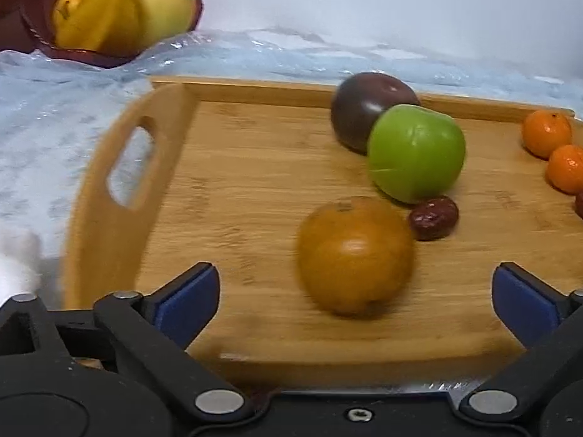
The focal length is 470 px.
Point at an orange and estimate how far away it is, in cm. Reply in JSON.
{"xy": [355, 257], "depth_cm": 17.9}
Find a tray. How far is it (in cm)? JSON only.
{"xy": [129, 234], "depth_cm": 21.0}
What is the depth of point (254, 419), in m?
0.057
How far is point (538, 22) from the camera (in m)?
0.754
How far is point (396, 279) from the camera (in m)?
0.184
